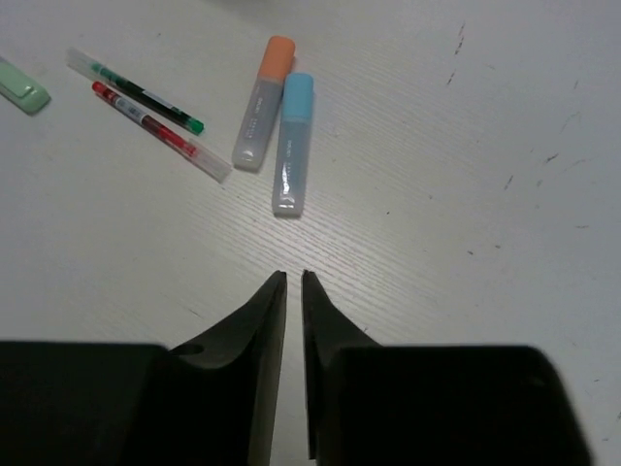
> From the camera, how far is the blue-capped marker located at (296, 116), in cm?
29.9 cm
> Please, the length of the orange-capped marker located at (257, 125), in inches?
4.7 in
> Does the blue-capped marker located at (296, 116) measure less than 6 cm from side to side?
Yes
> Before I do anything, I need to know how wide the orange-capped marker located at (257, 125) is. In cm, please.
2.3 cm
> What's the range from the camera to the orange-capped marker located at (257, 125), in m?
0.302 m
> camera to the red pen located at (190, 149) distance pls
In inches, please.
11.9 in
